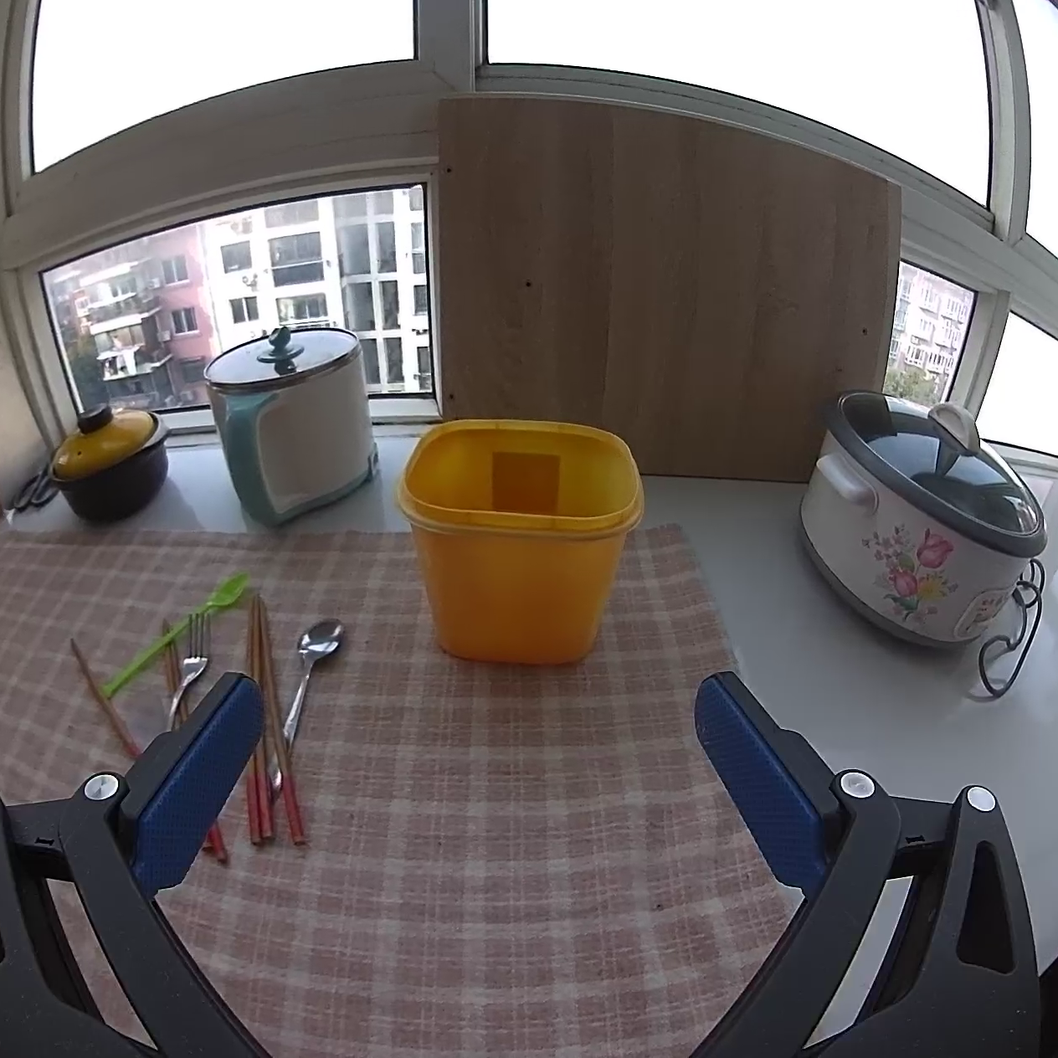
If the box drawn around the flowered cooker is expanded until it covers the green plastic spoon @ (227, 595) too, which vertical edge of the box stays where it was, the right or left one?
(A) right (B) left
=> A
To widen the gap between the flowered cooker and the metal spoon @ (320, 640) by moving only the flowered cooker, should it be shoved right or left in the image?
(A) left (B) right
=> B
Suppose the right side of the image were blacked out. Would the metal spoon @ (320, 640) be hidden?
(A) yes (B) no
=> B
